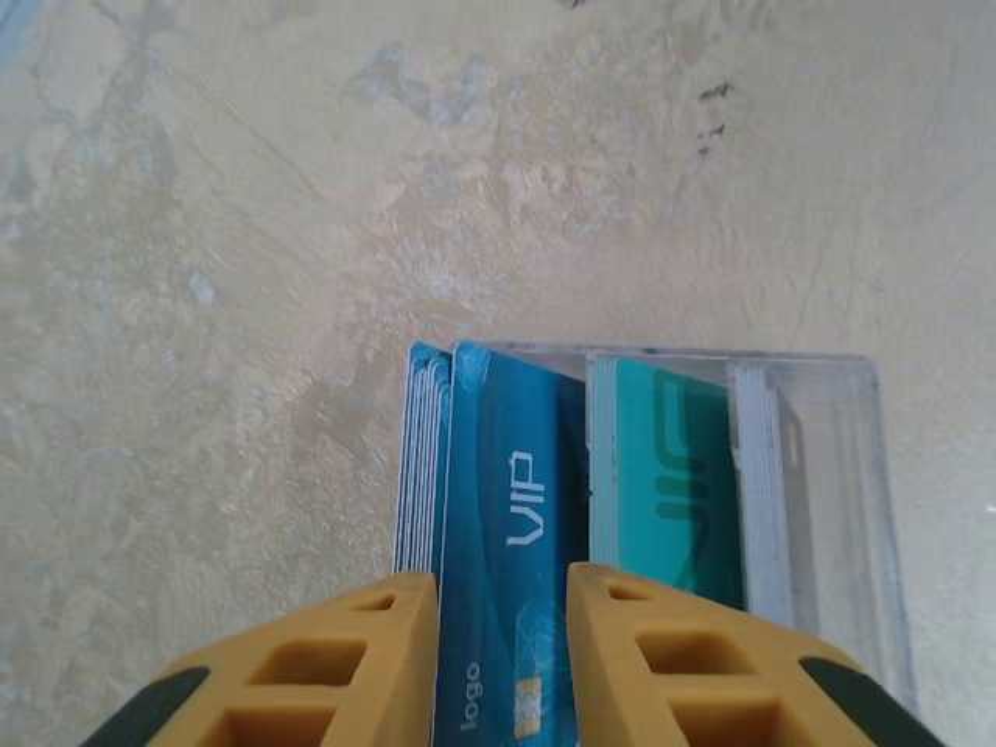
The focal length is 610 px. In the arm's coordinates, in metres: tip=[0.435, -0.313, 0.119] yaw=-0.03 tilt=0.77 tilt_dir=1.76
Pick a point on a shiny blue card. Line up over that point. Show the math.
Shiny blue card: at (514, 498)
Spot straight below the gripper: (533, 579)
Error right in the image ≈ -0.004 m
Error up in the image ≈ 0.017 m
Image right, in the arm's axes = (cos(yaw), sin(yaw)) = (cos(-0.03), sin(-0.03)) = (1.000, -0.030)
Image up, in the arm's axes = (-sin(yaw), cos(yaw)) = (0.030, 1.000)
Move = error right × image right + error up × image up = -0.004 × (1.000, -0.030) + 0.017 × (0.030, 1.000) = (-0.003, 0.017) m
Goal = tip + move = (0.435, -0.313) + (-0.003, 0.017) = (0.432, -0.296) m
Distance to move = √((-0.003)² + 0.017²) = 0.017 m
Lined up before moving (within 0.02 m)? 0.017 < 0.02, so yes
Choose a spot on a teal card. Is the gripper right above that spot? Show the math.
Teal card: at (662, 484)
Spot straight below the gripper: (533, 579)
Error right in the image ≈ 0.029 m
Error up in the image ≈ 0.021 m
Image right, in the arm's axes = (cos(yaw), sin(yaw)) = (cos(-0.03), sin(-0.03)) = (1.000, -0.030)
Image up, in the arm's axes = (-sin(yaw), cos(yaw)) = (0.030, 1.000)
Move = error right × image right + error up × image up = 0.029 × (1.000, -0.030) + 0.021 × (0.030, 1.000) = (0.030, 0.020) m
Goal = tip + move = (0.435, -0.313) + (0.030, 0.020) = (0.465, -0.293) m
Distance to move = √(0.030² + 0.020²) = 0.036 m
Lined up (within 0.02 m)? 0.036 ≥ 0.02, so no
